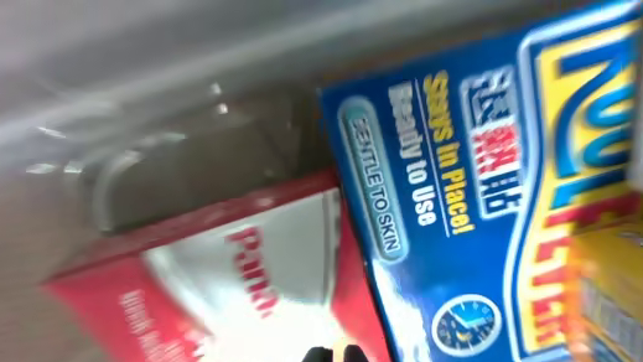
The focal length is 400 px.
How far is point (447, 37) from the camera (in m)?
0.12
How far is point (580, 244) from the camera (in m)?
0.11
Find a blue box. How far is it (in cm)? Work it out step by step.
Position in the image: (478, 134)
Edge pixels: (362, 245), (624, 168)
Span in the image = √((624 − 362)² + (245 − 168)²) = 273 px
Actual span ≈ 7.1 cm
Depth = focal length × actual span ÷ span in the image = 400 × 7.1 ÷ 273 = 10.4 cm
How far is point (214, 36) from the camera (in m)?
0.12
